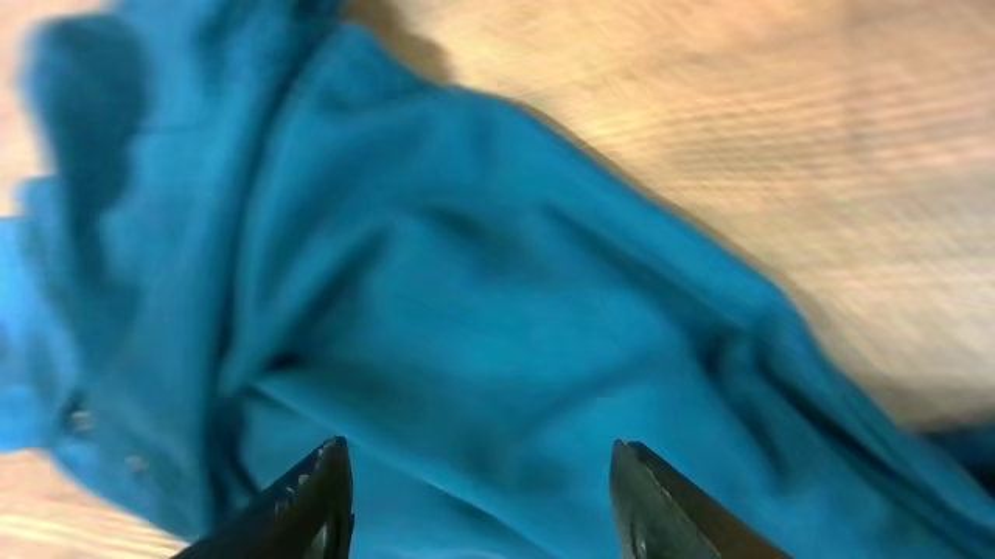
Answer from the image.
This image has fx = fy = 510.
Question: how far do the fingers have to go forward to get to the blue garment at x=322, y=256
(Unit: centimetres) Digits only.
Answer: 10.3

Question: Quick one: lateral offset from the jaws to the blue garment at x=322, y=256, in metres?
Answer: 0.064 to the left

